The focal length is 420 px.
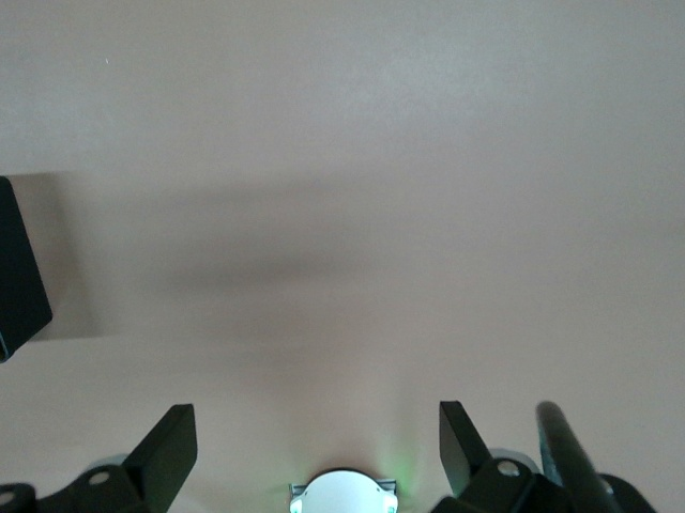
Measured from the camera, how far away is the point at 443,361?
25.58 inches

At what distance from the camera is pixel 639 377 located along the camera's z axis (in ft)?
2.145

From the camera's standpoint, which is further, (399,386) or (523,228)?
(399,386)

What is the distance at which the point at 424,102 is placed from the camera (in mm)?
530

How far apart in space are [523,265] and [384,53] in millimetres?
348

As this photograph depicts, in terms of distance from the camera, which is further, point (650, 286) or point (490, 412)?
point (490, 412)

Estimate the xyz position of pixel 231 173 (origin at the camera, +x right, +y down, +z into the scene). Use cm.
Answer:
(-15.4, -11.5, 56.2)

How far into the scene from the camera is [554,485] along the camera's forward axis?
105 mm

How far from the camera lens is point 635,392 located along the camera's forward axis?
66.3cm

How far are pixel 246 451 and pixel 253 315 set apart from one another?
26.2cm

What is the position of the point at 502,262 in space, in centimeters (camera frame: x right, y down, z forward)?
(22.7, 0.6, 59.7)

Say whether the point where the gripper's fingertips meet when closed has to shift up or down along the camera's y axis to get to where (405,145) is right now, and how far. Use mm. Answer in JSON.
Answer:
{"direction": "up", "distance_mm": 209}

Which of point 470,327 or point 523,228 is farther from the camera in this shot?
point 470,327

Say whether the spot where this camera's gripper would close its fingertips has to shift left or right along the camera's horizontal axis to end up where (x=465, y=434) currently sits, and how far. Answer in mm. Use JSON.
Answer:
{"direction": "right", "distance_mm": 47}

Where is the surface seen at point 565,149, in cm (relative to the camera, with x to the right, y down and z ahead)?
(29.3, -14.5, 54.6)

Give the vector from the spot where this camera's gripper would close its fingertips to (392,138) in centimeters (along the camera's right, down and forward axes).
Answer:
(7.3, -21.8, 38.1)

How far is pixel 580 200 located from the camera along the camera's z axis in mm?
567

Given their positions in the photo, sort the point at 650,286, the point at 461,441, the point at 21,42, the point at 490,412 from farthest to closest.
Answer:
the point at 490,412 → the point at 650,286 → the point at 21,42 → the point at 461,441

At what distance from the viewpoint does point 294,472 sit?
72.6 cm

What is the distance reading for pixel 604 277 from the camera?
1.973 feet

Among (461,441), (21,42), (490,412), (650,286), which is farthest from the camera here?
(490,412)

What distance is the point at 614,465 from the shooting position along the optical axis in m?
0.709

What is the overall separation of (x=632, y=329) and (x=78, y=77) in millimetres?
858

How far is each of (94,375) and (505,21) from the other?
78.9 centimetres

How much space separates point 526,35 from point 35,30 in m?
0.606

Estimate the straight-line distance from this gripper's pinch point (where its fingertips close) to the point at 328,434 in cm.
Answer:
58.5

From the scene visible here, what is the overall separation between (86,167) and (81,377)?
34.7cm
